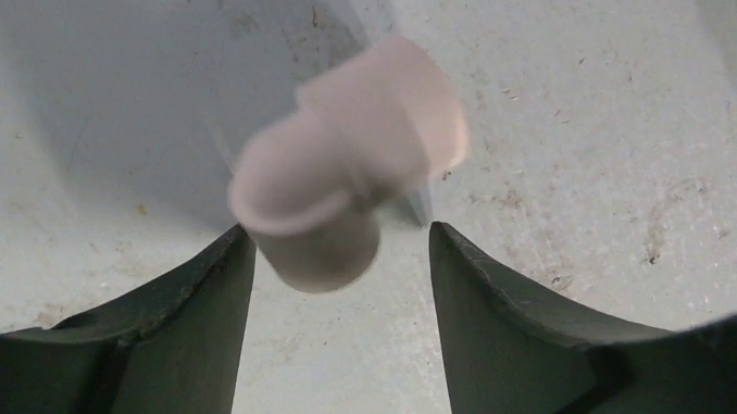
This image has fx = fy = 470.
<question>Euclidean distance, fingertips → the white elbow fitting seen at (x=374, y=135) (cm)? Roughly is fine. Tell me briefly.</question>
<answer>approx 4 cm</answer>
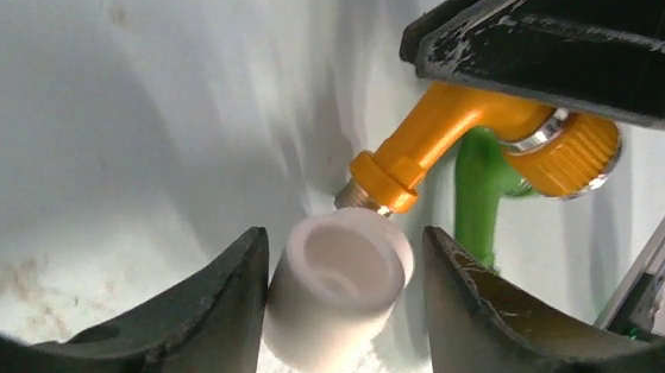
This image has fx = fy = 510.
<question>Euclidean distance, fingertips → the orange faucet (cm)? Roughly is fine. Tell me briefly.</question>
<answer>approx 8 cm</answer>
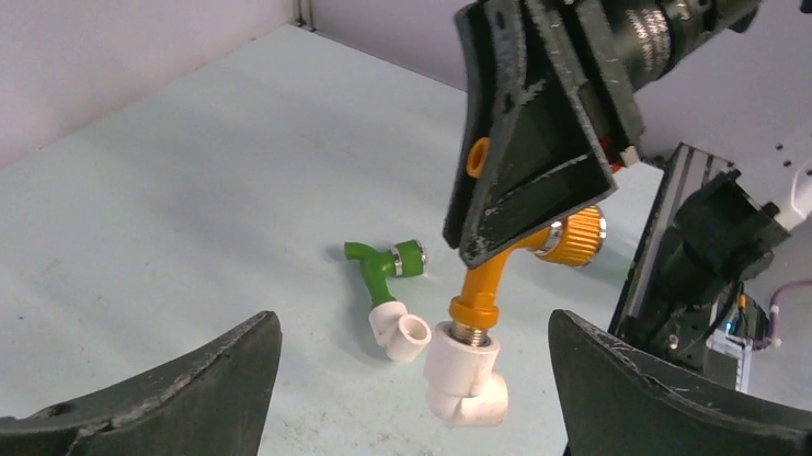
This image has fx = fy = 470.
<question>Euclidean distance, fingertips → the white elbow fitting seen at (x=401, y=331) (cm)? Roughly is fine. Tell me briefly.</question>
<answer>approx 27 cm</answer>
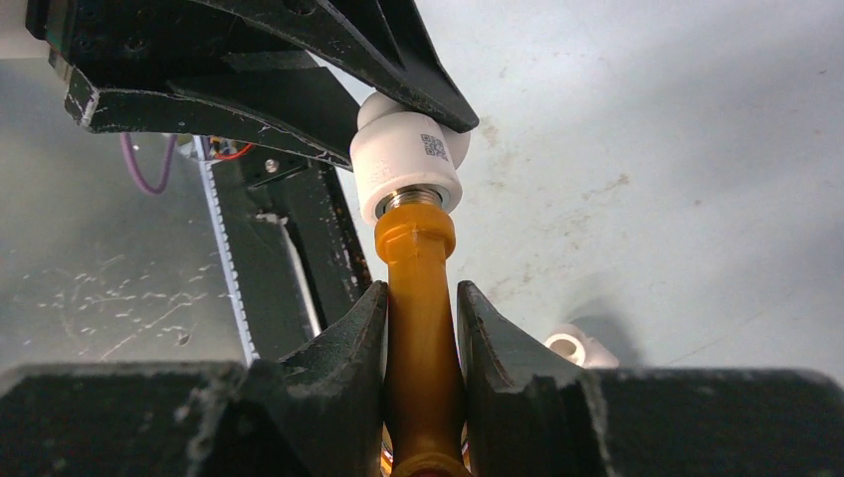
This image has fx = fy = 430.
<question>Euclidean distance, fingertips → the white elbow fitting seen at (x=405, y=151) (cm)? Roughly is fine. Tell me briefly.</question>
<answer>approx 5 cm</answer>
